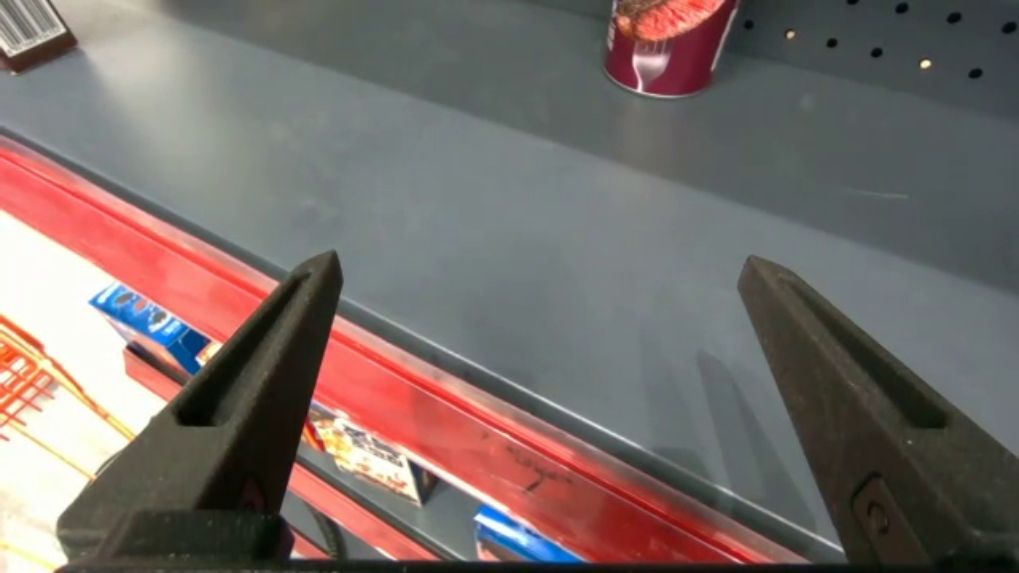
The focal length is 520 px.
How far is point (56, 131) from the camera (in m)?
0.313
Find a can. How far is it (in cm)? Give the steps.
Pixel: (666, 32)
Opposite edges: (609, 49), (722, 49)
Apparent size = 722 − 609 = 113 px
True size ≈ 7.2 cm
Depth = focal length × true size / apparent size = 520 × 7.2 / 113 = 33.1 cm
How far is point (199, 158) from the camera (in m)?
0.295
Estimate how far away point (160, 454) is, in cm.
7.0
